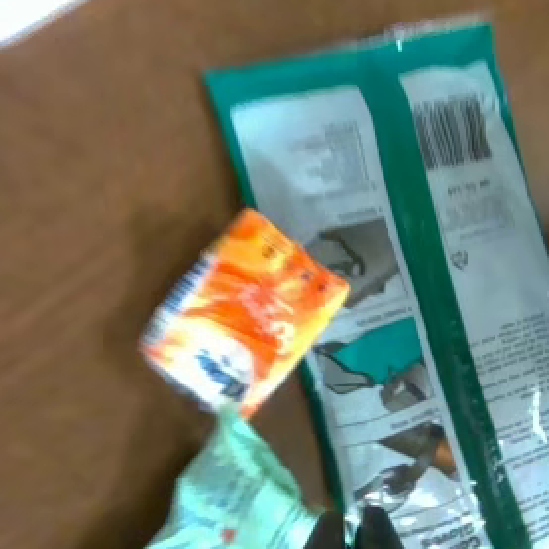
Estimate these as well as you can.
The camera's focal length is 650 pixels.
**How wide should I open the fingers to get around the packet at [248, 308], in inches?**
2.9 inches.

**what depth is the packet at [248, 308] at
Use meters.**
0.255 meters.

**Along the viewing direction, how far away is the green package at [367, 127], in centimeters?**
29.8 centimeters.

